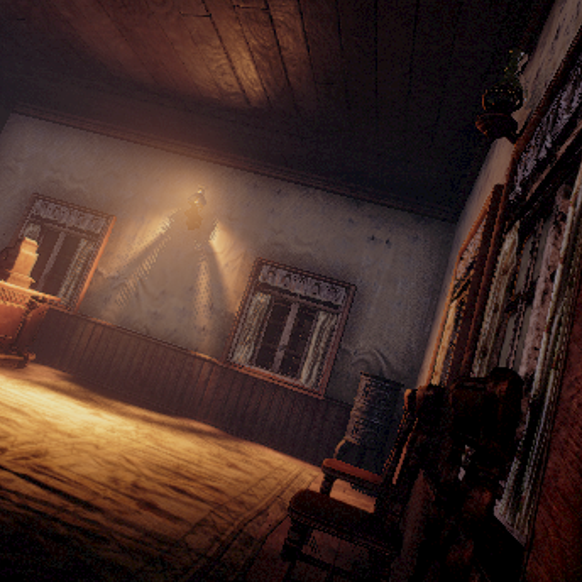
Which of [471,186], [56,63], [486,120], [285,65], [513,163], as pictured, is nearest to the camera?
[513,163]

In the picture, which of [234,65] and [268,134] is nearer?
[234,65]

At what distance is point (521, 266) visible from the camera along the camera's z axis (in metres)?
2.43

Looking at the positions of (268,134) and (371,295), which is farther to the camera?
(371,295)

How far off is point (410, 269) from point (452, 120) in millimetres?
2803

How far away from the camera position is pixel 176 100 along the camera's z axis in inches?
281

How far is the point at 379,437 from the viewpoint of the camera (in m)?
6.65

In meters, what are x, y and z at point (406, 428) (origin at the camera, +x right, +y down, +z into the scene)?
(0.83, 0.96, 3.97)

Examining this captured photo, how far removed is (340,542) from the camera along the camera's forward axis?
4.29m

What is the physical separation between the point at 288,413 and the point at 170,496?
3.91 meters

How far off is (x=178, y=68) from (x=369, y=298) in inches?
159

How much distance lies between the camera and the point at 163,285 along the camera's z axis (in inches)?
329

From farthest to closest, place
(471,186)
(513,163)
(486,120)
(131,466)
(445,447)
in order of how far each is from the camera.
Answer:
(471,186) → (131,466) → (486,120) → (513,163) → (445,447)

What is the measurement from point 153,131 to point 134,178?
0.83m

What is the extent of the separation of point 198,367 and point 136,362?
3.14 feet

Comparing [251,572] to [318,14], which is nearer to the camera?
[251,572]

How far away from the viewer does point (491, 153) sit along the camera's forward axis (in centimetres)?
497

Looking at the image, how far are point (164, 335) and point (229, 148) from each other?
9.90 feet

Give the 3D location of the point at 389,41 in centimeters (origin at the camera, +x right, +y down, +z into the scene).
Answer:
(86, -217, 444)

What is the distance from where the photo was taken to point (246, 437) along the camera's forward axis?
773cm

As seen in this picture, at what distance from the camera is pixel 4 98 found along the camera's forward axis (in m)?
9.07

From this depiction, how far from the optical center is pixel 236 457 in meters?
6.01

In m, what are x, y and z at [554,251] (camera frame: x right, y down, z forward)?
(0.87, -0.14, 1.77)
